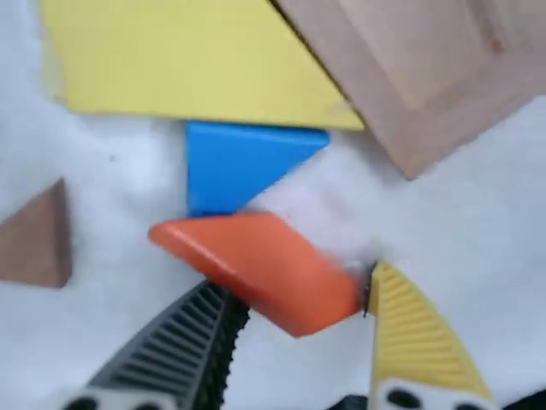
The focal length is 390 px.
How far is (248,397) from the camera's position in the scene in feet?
0.49

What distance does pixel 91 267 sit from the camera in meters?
0.12

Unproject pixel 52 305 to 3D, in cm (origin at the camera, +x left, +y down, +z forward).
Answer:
(7.2, 3.3, 12.7)

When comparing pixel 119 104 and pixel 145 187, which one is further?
pixel 145 187

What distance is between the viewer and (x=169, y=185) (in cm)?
10.6

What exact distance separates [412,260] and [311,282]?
34mm

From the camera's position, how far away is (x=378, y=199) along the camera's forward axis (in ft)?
0.36

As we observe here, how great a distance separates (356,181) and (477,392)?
5.6cm

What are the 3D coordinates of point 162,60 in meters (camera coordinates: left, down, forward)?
(0.023, -0.030, 0.082)

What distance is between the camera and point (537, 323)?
133 mm

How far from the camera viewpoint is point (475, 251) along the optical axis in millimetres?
119

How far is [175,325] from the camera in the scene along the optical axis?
93 millimetres

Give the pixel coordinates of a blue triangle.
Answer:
(243, 161)

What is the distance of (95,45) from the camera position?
0.08 m

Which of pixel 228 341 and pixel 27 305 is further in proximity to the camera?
pixel 27 305

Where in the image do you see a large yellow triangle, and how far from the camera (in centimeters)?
(197, 59), 8.2 centimeters

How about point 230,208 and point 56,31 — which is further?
point 230,208

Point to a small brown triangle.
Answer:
[37, 240]

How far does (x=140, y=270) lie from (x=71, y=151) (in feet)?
0.14

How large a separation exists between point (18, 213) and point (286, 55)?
79 millimetres
